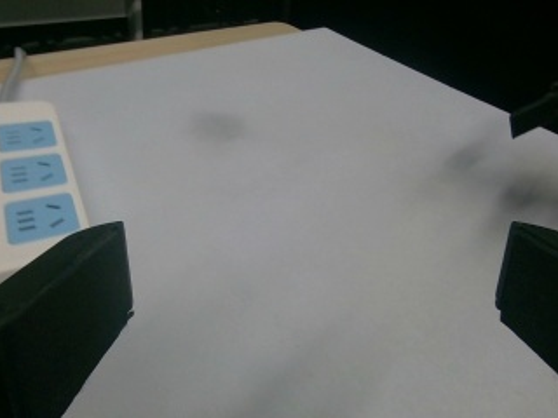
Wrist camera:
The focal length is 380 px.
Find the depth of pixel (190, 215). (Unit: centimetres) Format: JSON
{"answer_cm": 27.7}

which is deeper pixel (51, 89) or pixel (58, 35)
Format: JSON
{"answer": "pixel (58, 35)"}

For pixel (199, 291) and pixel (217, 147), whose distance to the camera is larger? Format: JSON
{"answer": "pixel (217, 147)"}

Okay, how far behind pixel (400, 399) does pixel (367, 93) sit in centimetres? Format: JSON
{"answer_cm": 28.4}

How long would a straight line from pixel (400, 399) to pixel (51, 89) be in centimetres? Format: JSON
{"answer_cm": 39.0}

